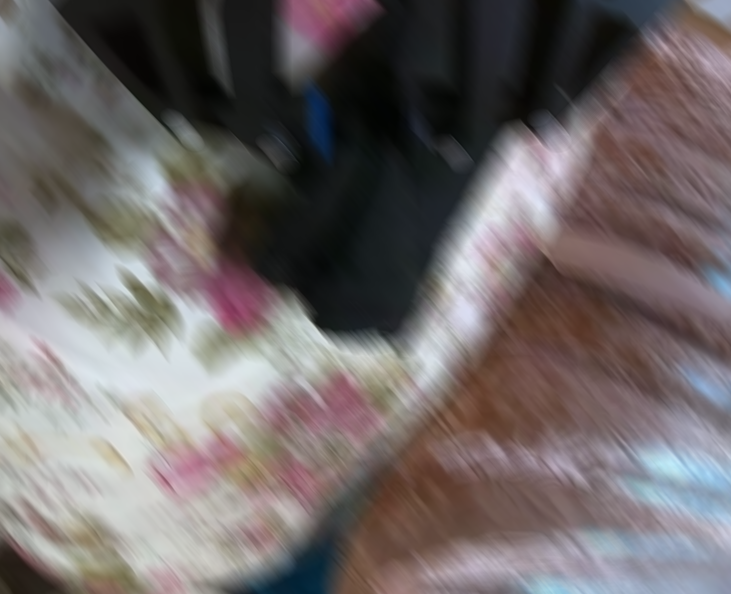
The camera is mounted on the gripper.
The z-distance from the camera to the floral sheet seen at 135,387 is 11 centimetres.
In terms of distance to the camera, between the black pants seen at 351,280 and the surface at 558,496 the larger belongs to the surface at 558,496.
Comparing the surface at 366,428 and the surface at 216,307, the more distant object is the surface at 366,428.
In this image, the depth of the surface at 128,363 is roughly 10 centimetres.
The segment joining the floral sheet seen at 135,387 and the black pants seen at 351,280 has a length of 10 centimetres.
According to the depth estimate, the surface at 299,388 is 21 centimetres from the camera.
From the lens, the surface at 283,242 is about 10 centimetres away.
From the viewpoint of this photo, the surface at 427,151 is 8 centimetres away.
